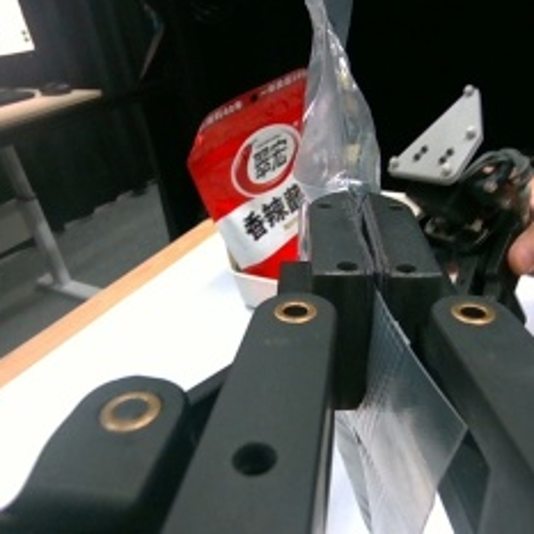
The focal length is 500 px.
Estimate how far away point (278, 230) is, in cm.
51.1
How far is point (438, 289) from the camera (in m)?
0.087
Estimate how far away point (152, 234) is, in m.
2.277
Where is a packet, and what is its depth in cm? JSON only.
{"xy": [248, 134], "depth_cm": 45.4}
